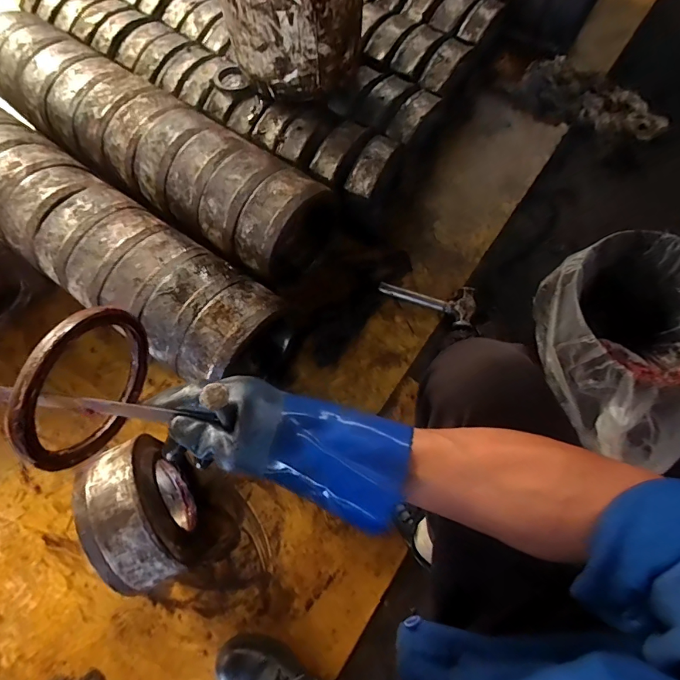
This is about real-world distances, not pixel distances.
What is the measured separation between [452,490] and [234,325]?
1.498ft

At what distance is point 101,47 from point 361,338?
930 millimetres

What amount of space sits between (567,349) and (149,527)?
2.415 feet

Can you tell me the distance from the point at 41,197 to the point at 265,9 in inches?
20.62

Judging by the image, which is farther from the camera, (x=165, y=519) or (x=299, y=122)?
(x=299, y=122)

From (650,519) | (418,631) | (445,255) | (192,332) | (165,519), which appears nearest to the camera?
(650,519)

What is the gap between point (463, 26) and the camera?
0.961 m

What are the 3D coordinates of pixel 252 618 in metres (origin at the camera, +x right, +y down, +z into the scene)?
(-0.152, 0.485, 0.731)

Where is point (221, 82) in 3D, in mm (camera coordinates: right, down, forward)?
(-261, -570, 929)

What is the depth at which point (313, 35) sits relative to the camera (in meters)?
0.760

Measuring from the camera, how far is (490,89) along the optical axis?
111.9 centimetres

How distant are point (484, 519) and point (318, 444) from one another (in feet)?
0.476

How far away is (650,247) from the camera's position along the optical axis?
2.501 ft

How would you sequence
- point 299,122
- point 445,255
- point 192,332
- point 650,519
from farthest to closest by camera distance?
point 445,255 > point 299,122 > point 192,332 > point 650,519

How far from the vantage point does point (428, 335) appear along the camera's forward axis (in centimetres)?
90.7

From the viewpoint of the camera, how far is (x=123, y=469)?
2.025 feet

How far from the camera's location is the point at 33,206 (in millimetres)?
773

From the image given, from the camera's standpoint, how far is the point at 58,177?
0.803 meters

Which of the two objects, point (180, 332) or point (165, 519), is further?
point (180, 332)

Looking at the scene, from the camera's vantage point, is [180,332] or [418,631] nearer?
[418,631]

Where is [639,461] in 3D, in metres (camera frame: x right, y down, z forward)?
(0.538, 0.217, 0.753)

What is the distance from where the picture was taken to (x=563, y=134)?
1071 mm

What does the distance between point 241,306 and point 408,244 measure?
1.506ft
